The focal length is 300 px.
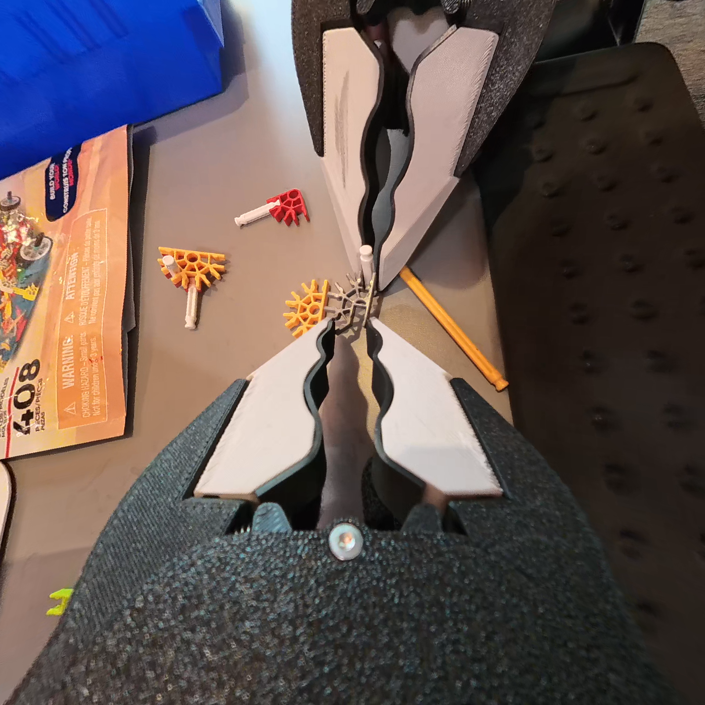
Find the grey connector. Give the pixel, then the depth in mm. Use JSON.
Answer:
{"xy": [353, 301], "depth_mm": 164}

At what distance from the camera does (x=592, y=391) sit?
0.119m

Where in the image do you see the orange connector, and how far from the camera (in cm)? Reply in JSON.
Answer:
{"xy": [307, 307], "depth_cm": 17.0}

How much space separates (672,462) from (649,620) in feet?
0.174

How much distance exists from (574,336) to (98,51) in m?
0.341

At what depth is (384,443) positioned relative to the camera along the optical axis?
7.3cm

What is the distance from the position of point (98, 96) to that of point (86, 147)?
0.127 ft

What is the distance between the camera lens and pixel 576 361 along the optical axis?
0.123 metres

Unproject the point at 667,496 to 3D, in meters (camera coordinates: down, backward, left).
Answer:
(0.051, -0.105, -0.112)

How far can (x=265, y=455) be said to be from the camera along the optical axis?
7.1 centimetres

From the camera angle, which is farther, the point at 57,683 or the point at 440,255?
the point at 440,255

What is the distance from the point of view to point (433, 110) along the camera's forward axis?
0.111m

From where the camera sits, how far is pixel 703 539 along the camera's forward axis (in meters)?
0.100

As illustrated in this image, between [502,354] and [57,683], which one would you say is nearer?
[57,683]

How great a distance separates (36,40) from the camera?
190 millimetres

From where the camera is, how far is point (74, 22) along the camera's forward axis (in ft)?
0.608

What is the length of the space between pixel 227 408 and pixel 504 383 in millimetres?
121

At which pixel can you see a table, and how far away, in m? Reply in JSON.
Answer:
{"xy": [236, 160], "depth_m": 0.220}

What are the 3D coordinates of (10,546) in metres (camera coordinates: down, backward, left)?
(0.116, -0.177, 0.205)

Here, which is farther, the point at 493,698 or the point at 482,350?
the point at 482,350
